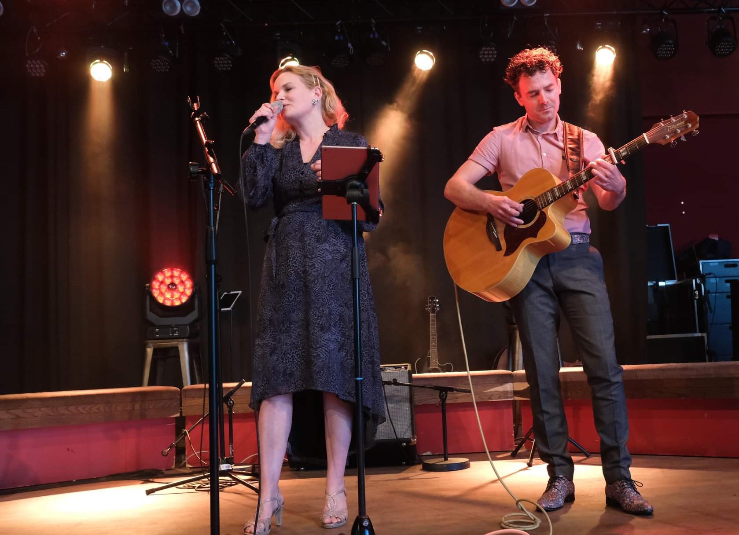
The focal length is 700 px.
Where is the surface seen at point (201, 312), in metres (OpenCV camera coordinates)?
(-1.35, 0.36, 5.59)

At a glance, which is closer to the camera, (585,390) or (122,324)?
(585,390)

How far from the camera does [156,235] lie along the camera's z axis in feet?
20.5

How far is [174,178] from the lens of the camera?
6344 millimetres

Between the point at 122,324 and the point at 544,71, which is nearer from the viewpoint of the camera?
the point at 544,71

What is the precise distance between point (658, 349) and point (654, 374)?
8.09 ft

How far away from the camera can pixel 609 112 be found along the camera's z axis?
20.7 ft

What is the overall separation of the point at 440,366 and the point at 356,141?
3909 mm

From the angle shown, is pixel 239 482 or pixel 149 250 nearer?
pixel 239 482

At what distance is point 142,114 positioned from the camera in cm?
636

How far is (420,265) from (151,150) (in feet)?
8.73

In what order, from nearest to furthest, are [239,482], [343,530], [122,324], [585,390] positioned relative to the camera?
[343,530], [239,482], [585,390], [122,324]

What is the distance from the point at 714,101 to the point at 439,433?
509cm

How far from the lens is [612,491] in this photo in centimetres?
257

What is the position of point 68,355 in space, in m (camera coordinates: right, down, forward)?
(-2.59, 0.76, 6.00)

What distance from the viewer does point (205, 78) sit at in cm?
641

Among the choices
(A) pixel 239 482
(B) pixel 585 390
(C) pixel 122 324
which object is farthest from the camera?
(C) pixel 122 324

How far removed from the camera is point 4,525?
112 inches

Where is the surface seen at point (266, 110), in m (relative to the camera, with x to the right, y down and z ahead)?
(-0.35, -0.54, 2.37)

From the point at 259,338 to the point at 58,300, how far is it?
416cm

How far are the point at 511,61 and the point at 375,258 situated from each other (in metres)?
3.54

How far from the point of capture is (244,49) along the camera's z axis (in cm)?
655

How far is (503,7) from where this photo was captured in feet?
19.8
